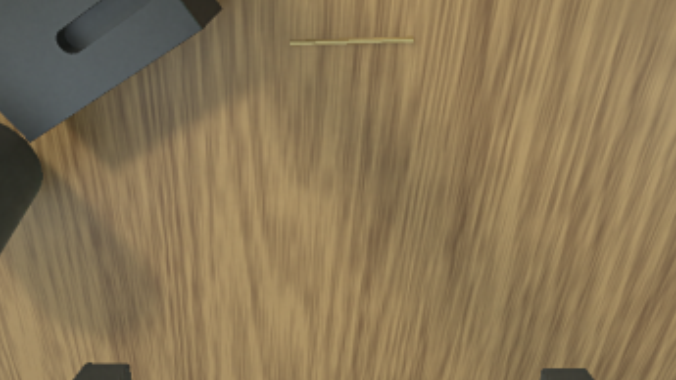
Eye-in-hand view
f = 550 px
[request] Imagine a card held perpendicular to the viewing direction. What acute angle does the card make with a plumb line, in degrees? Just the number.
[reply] 57
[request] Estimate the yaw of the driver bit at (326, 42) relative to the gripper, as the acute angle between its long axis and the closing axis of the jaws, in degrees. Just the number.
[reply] 3
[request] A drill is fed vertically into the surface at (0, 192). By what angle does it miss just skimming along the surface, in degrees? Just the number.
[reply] 9
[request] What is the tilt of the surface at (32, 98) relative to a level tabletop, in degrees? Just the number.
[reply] 0
